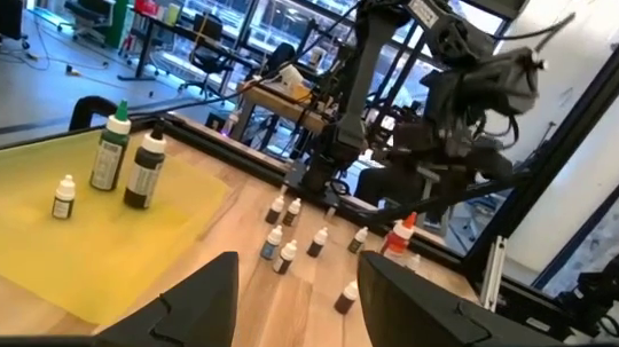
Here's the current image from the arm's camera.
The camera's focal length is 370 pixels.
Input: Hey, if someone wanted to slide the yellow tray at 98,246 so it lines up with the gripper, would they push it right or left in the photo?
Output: right
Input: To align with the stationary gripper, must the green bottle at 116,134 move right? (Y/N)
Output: Y
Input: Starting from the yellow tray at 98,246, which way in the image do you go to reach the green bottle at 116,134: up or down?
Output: up
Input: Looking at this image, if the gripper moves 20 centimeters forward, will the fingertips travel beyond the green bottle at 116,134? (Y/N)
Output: N
